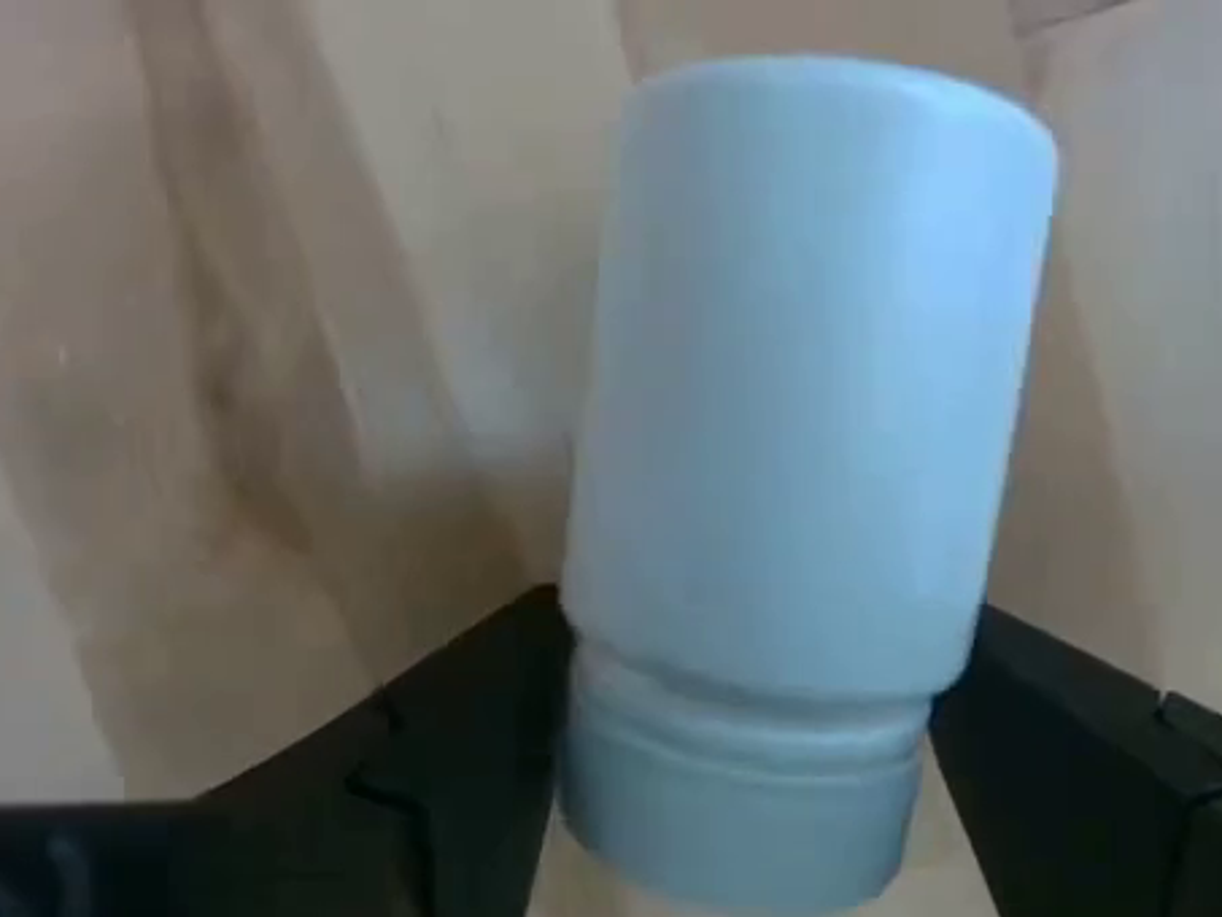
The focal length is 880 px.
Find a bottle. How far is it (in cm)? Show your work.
Location: (797, 462)
Opposite edges: (712, 910), (857, 56)
Apparent size = sqrt((857 - 712)**2 + (910 - 56)**2) = 866 px
Actual size ~ 7.3 cm
Depth = focal length * actual size / apparent size = 880 * 7.3 / 866 = 7.4 cm
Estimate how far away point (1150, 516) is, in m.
0.094
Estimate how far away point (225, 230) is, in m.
0.088
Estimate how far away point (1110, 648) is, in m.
0.097
